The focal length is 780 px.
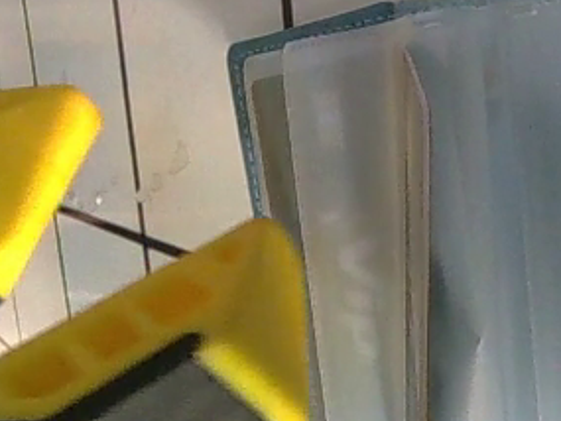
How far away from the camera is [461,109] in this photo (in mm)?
124

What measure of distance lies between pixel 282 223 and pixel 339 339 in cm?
3.0

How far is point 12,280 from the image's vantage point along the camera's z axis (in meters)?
0.237

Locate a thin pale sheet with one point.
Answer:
(414, 246)

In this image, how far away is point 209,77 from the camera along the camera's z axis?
0.685ft

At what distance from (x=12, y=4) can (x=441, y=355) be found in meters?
0.281

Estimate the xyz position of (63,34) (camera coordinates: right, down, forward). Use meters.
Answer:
(-0.079, -0.065, 0.300)

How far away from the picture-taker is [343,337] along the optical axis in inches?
6.51

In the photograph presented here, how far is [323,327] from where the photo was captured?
17.0 cm

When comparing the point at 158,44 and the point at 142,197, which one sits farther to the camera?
the point at 142,197

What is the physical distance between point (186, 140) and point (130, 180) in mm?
48

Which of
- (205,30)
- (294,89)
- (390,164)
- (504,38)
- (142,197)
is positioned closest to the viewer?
(504,38)

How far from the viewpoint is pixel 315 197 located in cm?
16.4

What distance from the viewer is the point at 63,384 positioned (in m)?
0.126

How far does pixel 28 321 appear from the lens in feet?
1.413

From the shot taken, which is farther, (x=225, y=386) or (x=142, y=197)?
(x=142, y=197)

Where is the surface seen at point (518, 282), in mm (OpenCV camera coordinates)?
(38, 12, 121)
